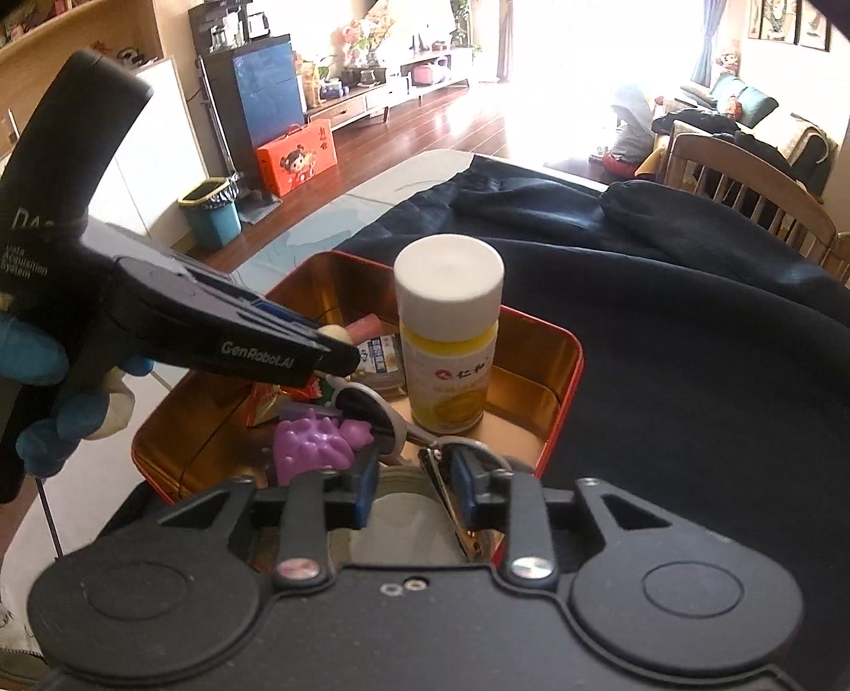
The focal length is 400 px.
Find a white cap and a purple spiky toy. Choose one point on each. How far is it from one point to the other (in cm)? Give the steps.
White cap: pixel (449, 335), depth ≈ 16.7 cm
Purple spiky toy: pixel (314, 444), depth ≈ 17.6 cm
Offset in the image plane ≈ 7.8 cm
Depth offset = 17.6 − 16.7 = 0.9 cm
Distance = √(offset in the image plane² + depth offset²) = √(7.8² + 0.9²) = 7.9 cm
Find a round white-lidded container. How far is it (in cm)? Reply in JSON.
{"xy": [403, 525], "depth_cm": 17.2}
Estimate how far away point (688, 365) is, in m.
0.251
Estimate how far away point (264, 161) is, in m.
1.766
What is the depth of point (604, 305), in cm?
27.7
